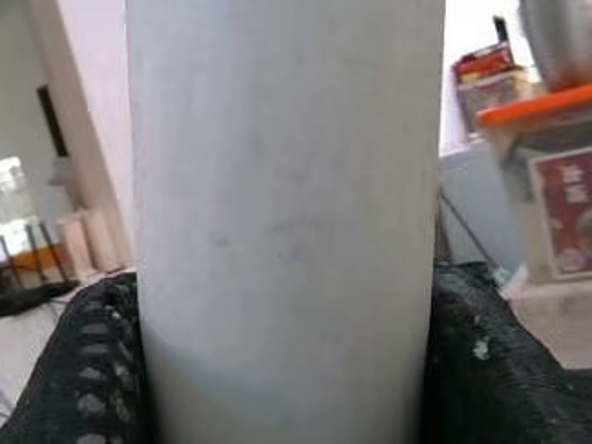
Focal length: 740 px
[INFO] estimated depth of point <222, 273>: 2.7in
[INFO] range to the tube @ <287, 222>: 2.6in
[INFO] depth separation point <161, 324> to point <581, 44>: 39.0in
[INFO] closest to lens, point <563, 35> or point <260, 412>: point <260, 412>
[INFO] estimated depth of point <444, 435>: 3.0in
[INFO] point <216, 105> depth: 2.6in
